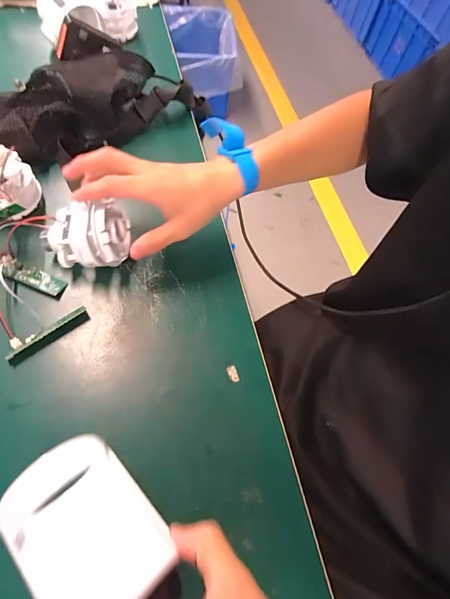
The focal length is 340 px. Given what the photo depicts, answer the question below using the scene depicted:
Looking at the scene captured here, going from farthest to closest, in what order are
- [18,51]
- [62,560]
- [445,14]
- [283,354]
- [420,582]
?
[445,14]
[18,51]
[283,354]
[420,582]
[62,560]

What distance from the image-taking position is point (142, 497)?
0.22 metres

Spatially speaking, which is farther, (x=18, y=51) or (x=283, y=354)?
(x=18, y=51)

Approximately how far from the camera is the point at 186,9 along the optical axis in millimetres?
1834

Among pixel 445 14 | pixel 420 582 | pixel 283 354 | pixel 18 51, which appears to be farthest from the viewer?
pixel 445 14

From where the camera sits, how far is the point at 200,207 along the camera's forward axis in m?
0.32

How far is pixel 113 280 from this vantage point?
36.0 cm

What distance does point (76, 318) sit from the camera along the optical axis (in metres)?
0.32

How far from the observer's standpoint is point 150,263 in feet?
1.23

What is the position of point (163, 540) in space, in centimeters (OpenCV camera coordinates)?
(-3.8, 14.1, 19.8)

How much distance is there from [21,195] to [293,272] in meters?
1.11

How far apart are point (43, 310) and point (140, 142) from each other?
28.6 centimetres

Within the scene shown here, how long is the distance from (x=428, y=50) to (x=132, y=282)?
2314 millimetres

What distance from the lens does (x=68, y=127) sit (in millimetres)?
415

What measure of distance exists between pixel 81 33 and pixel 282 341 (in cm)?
46.9

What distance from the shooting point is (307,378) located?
365 mm

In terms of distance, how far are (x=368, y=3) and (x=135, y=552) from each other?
2.97 m

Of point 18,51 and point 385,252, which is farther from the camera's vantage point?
point 18,51

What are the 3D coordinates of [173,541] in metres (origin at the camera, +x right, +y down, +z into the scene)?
(-0.032, 0.143, 0.200)

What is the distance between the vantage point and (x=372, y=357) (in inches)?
14.31

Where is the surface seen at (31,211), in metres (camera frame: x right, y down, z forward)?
(-0.231, -0.103, 0.378)

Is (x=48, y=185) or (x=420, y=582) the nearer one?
(x=420, y=582)

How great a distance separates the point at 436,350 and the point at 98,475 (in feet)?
1.03
